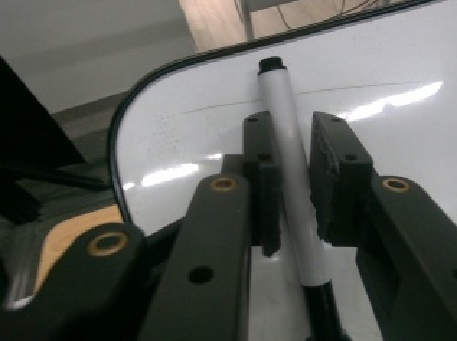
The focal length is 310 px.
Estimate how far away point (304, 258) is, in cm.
9.7
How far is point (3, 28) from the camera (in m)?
1.08
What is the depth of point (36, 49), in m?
1.17
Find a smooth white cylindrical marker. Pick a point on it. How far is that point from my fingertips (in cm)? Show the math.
Where the fingertips would meet: at (285, 155), depth ≈ 10.8 cm
Smooth white cylindrical marker: at (274, 76), depth ≈ 9.5 cm
Forward = object depth - fingertip depth = 9.5 - 10.8 = -1.3 cm
Right of the fingertips ≈ -0.4 cm
Down from the fingertips ≈ -2.3 cm
Distance = √(forward² + right² + down²) = √((-1.3)² + (-0.4)² + (-2.3)²) = 2.7 cm
